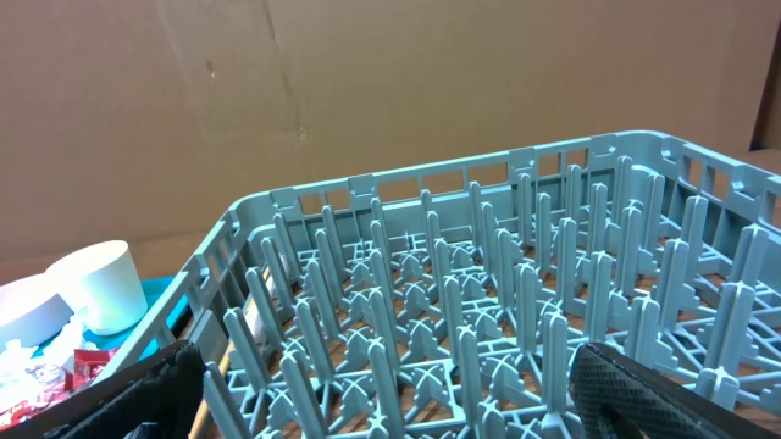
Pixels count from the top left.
**How far ahead, along the approach direction, is the cup @ x=105, y=287 from the gripper fingers?
1. 16.4 inches
2. 10.1 inches**
2

**Which side of the fingers is the cup @ x=105, y=287 on, and how far over?
1. right: 11.2 inches
2. left: 11.2 inches**
2

